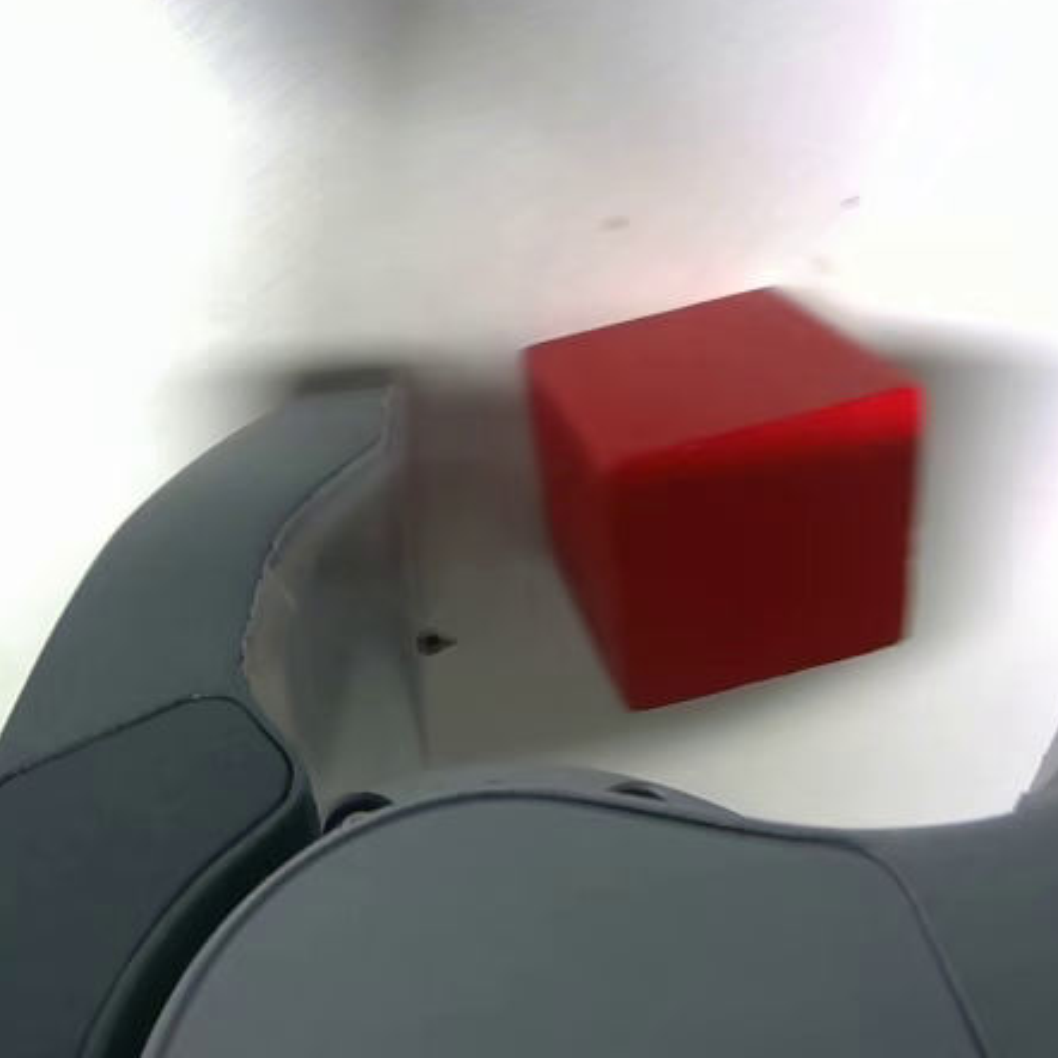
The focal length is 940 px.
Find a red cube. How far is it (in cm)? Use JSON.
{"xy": [726, 448], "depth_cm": 11.0}
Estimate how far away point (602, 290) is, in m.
0.141
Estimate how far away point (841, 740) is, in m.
0.192
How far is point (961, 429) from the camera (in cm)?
16.0
